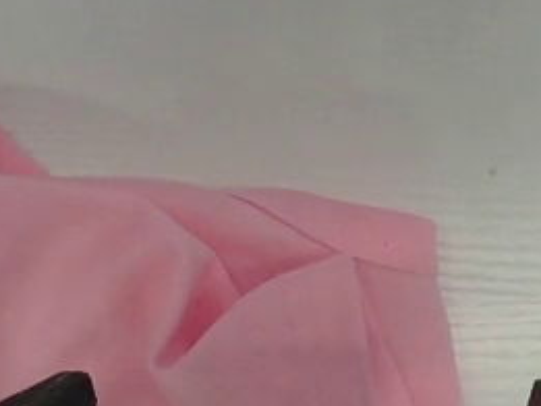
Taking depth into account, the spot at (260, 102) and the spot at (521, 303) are 3.5 inches apart.
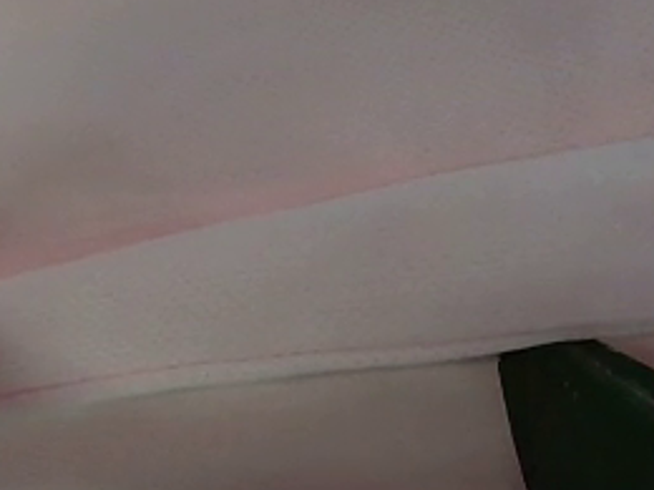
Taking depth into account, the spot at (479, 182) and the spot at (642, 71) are 1.2 inches apart.
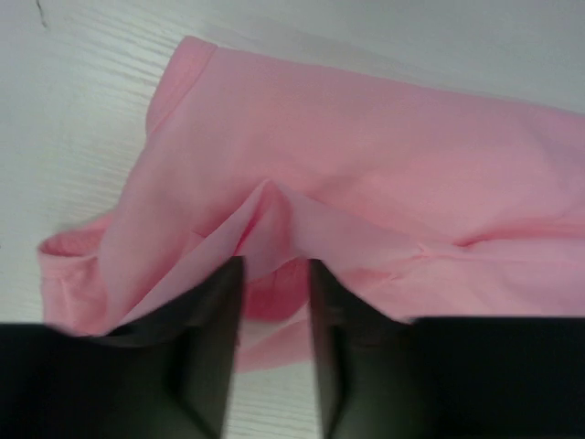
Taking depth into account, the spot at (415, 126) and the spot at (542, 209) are 4.2 inches apart.
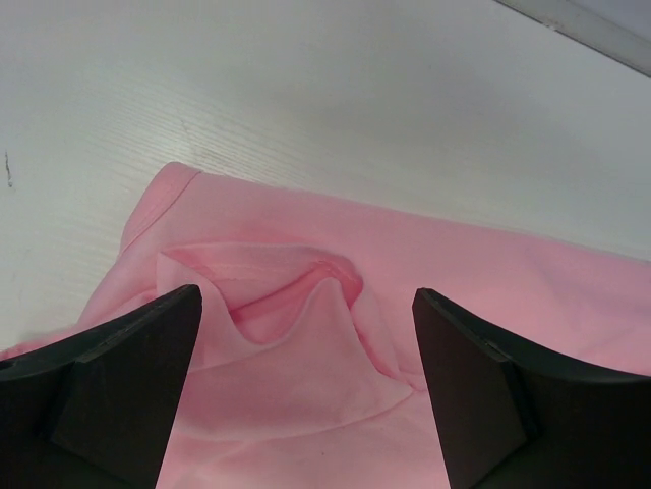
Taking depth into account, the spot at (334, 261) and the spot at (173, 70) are 5.1 inches apart.
